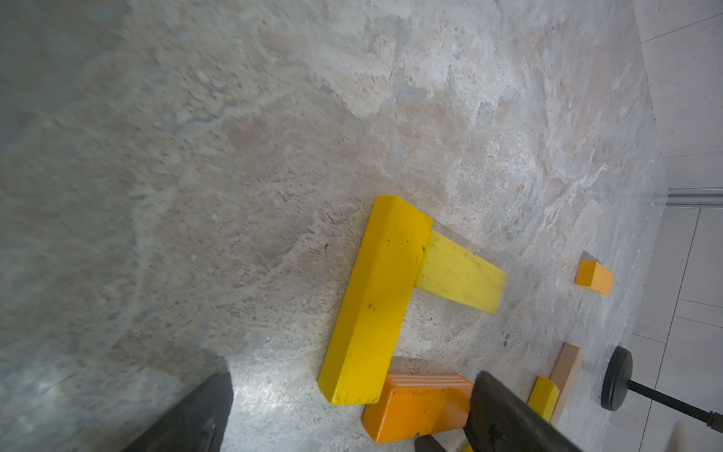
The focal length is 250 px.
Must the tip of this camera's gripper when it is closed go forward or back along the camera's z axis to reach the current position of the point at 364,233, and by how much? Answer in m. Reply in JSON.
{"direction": "forward", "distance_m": 0.024}

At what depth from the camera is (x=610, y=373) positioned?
43.8 centimetres

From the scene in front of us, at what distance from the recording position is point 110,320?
7.3 cm

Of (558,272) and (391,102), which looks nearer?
(391,102)

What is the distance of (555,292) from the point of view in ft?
0.865

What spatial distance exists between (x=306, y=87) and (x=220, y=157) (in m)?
0.041

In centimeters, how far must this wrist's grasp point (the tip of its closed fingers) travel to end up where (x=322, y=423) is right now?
4.3

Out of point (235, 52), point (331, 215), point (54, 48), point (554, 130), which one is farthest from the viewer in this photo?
point (554, 130)

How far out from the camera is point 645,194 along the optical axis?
0.427 meters

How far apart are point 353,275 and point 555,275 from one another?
253mm

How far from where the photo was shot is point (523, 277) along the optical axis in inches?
8.56

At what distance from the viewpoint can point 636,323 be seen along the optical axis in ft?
1.894

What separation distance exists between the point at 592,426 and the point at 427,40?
25.55 inches

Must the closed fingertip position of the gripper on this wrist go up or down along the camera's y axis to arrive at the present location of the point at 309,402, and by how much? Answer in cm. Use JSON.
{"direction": "down", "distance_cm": 1.9}

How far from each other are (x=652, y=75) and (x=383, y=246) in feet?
1.671

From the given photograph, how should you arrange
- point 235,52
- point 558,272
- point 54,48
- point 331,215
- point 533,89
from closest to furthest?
point 54,48 < point 235,52 < point 331,215 < point 533,89 < point 558,272

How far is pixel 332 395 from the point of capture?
0.344 ft

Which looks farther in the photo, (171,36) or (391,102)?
(391,102)

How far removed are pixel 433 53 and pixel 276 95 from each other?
0.088 metres

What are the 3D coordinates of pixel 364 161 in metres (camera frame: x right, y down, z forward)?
(0.006, -0.032, 0.114)

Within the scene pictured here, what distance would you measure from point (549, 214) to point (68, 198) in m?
0.304

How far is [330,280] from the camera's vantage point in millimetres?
112

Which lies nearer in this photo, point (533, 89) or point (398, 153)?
point (398, 153)

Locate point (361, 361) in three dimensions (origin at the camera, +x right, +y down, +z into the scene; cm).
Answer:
(0.4, 5.1, 11.0)

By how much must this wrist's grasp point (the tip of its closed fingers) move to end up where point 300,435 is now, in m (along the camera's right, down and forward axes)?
(-0.023, 0.034, 0.019)

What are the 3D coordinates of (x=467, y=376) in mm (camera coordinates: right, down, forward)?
(87, 97, 187)

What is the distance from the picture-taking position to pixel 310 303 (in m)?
0.108
